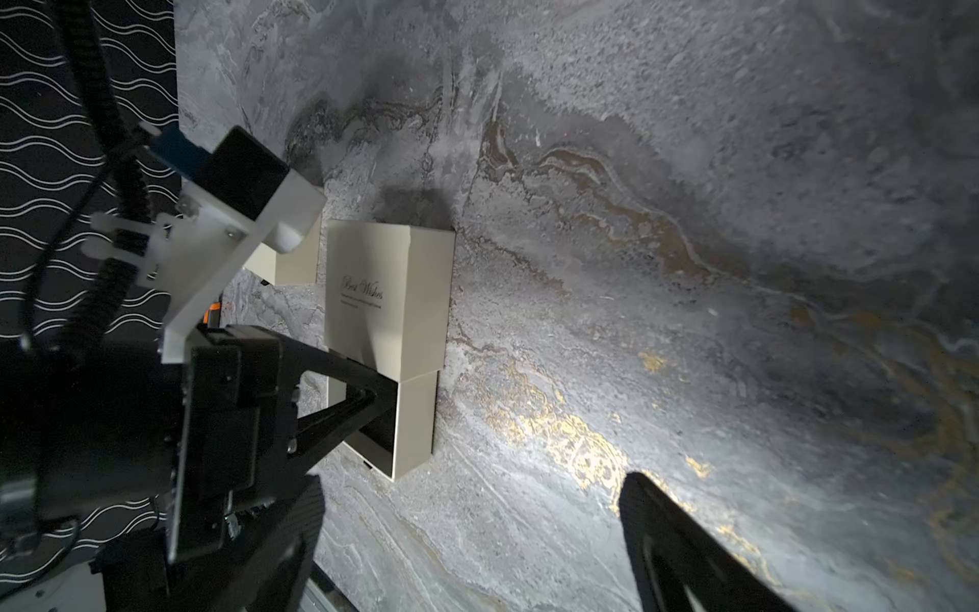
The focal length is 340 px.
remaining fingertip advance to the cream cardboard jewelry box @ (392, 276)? 4.2 inches
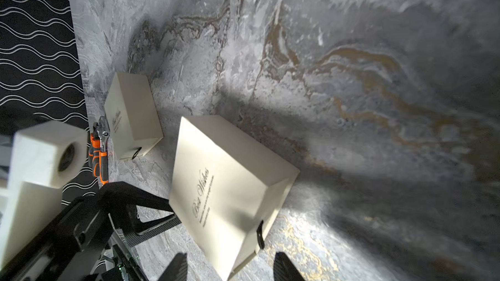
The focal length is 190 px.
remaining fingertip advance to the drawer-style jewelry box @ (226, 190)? 1.0 inches
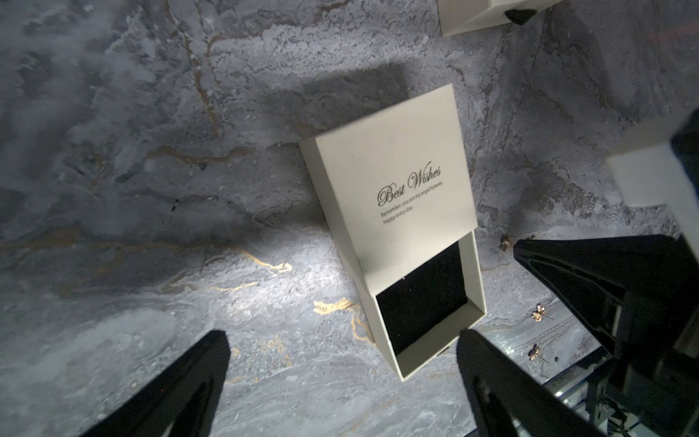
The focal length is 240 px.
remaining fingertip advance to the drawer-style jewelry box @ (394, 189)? 1.9 inches
